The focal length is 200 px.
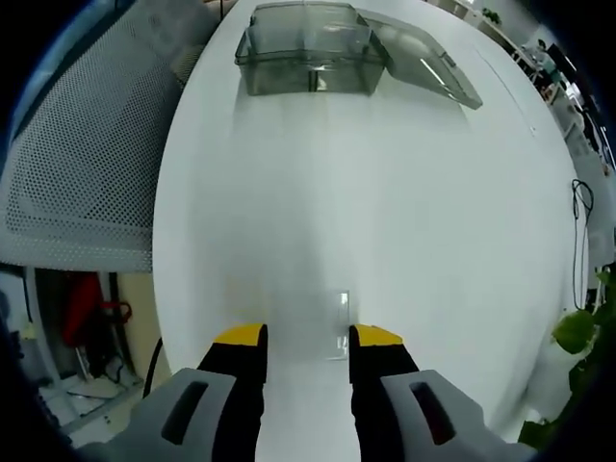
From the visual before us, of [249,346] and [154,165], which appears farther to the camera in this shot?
[154,165]

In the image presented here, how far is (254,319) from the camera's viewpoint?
120 millimetres

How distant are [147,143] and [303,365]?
0.25 meters

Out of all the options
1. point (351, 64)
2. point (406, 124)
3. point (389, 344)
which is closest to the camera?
point (389, 344)

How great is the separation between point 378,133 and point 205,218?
0.14 metres

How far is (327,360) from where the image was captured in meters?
0.12

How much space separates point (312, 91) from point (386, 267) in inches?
5.91

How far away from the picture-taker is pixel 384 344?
0.08 meters

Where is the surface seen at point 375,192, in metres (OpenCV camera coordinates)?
(0.046, -0.030, 0.132)

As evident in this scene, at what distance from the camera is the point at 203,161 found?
0.441 ft

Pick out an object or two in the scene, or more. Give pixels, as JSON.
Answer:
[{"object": "short clear divider", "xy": [340, 325]}]

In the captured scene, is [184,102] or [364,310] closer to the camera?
[364,310]

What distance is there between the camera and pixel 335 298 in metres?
0.12

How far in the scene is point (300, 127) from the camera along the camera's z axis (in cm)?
13.9

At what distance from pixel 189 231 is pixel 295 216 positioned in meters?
0.08

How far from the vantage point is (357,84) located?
0.424ft

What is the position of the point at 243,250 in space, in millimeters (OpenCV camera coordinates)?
(-42, 10, 126)

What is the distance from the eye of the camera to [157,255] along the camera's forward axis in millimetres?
125
